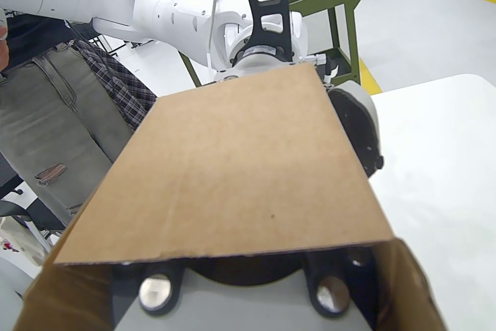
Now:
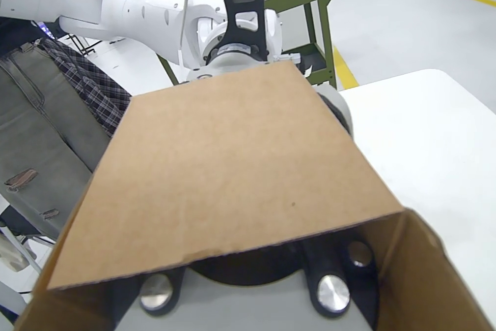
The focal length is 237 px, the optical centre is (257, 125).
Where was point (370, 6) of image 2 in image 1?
[392, 11]
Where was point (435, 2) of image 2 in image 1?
[460, 7]
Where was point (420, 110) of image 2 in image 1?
[457, 115]
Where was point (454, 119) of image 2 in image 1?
[494, 124]
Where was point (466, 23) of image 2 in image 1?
[494, 29]
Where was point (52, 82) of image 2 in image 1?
[84, 81]
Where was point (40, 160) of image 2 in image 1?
[70, 156]
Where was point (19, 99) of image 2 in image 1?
[52, 96]
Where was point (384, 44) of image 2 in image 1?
[407, 50]
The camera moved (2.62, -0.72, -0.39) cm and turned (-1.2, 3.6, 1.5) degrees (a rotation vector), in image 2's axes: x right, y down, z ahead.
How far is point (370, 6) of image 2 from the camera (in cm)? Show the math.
Match in image 1: (392, 11)
Lens distortion: too large to triangulate
Estimated depth ≈ 232.6 cm
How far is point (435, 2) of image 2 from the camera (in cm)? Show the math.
Match in image 1: (460, 7)
Lens distortion: too large to triangulate
Estimated depth ≈ 196.5 cm
